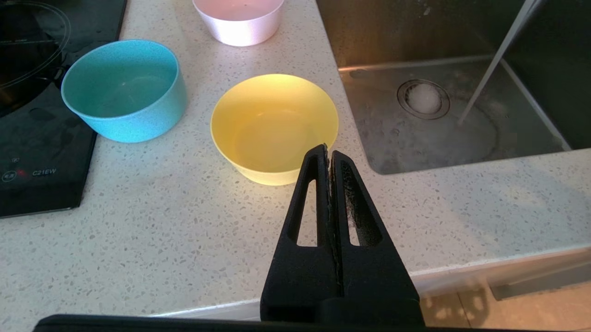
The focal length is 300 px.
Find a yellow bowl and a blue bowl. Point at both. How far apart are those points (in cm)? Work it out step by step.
Yellow bowl: pixel (275, 126), depth ≈ 33.2 cm
Blue bowl: pixel (124, 90), depth ≈ 35.7 cm
Offset across the image ≈ 18.9 cm
Depth offset = 35.7 - 33.2 = 2.5 cm
Straight-line distance = sqrt(offset across the image^2 + depth offset^2) = sqrt(18.9^2 + 2.5^2) = 19.1 cm
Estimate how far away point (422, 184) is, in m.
0.302
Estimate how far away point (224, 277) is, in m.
0.255
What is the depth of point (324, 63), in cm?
38.5
